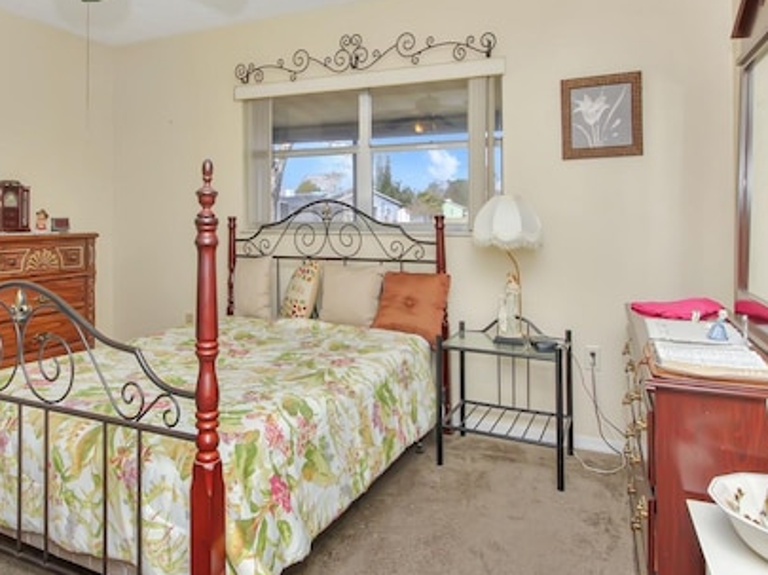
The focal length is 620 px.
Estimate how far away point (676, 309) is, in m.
2.436
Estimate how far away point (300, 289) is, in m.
3.826
